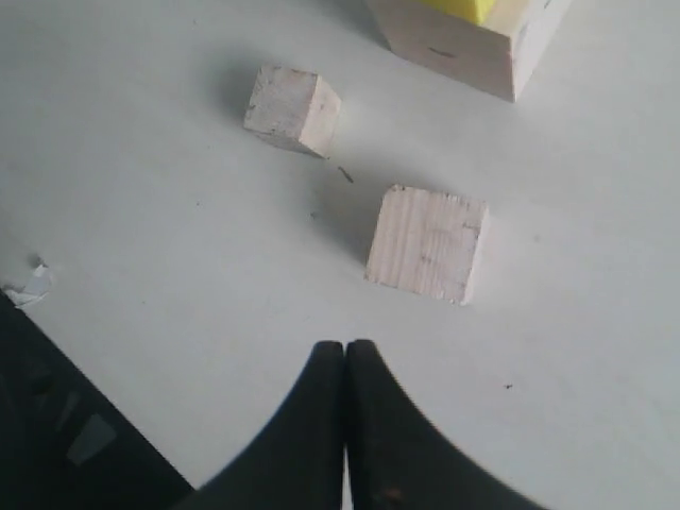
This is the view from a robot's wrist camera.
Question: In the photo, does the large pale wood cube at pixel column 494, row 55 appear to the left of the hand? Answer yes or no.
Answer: No.

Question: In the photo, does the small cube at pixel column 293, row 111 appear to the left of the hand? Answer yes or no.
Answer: Yes.

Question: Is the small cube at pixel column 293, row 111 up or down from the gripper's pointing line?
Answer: Up.

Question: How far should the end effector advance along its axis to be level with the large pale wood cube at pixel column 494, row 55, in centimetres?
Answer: 16 centimetres.

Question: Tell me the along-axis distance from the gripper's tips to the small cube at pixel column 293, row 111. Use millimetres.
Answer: 205 millimetres.

